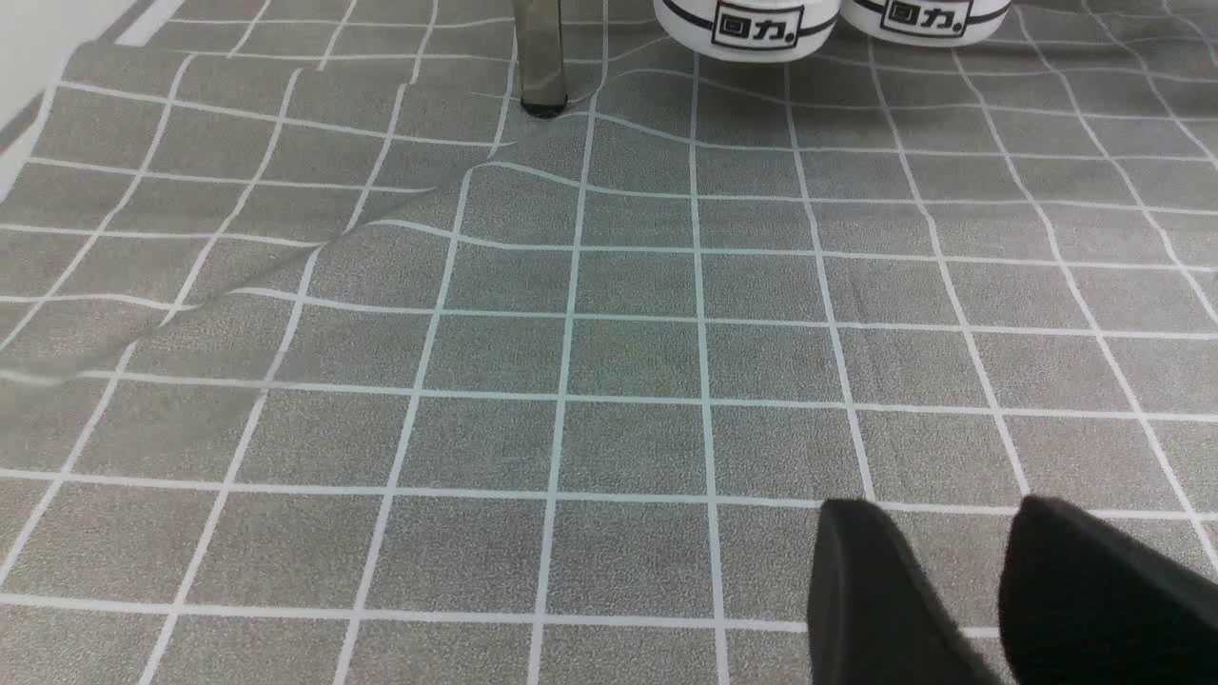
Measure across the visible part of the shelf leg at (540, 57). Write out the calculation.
Actual size ~ 2.3 cm
Opposite edges: (516, 59), (563, 57)
Size in pixels = sqrt((563 - 516)**2 + (59 - 57)**2) = 47 px
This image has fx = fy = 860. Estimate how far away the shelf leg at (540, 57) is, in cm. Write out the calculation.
Distance = focal length * actual size / size in pixels = 860 * 2.3 / 47 = 42.1 cm
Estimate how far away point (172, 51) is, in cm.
46.8
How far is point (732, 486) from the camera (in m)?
0.27
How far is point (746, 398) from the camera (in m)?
0.29
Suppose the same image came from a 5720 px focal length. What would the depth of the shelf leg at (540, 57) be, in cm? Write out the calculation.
Distance = focal length * actual size / size in pixels = 5720 * 2.3 / 47 = 279.9 cm
